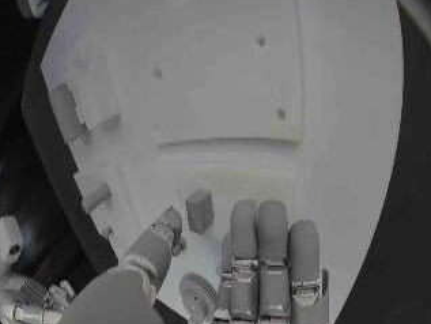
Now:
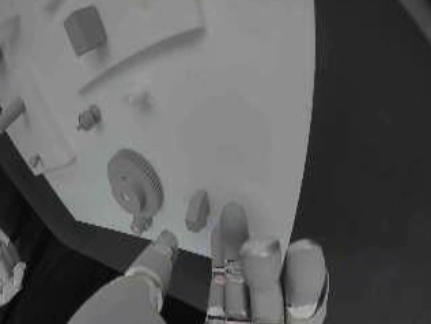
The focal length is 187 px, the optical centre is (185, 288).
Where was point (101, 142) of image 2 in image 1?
[179, 258]
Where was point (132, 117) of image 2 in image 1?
[214, 264]
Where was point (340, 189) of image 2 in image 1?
out of view
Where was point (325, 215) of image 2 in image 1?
out of view
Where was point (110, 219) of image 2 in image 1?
[164, 297]
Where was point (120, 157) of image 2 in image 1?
[195, 282]
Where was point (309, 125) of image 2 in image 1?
[332, 322]
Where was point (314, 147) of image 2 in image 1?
out of view
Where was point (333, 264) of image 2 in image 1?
out of view
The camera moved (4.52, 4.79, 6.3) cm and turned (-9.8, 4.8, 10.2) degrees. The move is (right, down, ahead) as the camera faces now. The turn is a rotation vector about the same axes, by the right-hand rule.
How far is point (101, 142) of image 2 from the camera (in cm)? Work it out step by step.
Same point in image 1: (179, 258)
Lens distortion: too large to triangulate
Depth ≈ 14.2 cm
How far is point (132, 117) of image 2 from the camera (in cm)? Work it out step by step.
Same point in image 1: (214, 264)
Lens distortion: too large to triangulate
Depth ≈ 11.2 cm
